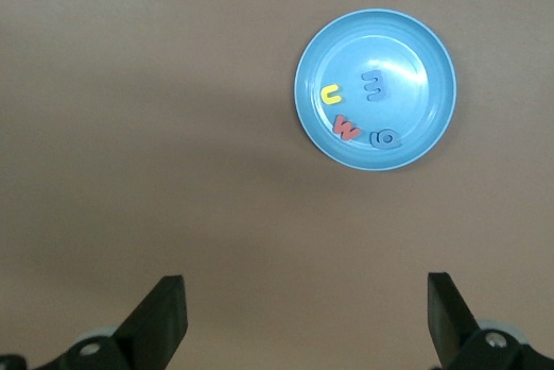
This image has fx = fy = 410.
(1) My fingers need to get to the blue plate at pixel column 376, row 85. Left or right, up or down, forward or back, by how much each?
Solution: Approximately 66 mm right, 73 mm up and 363 mm forward.
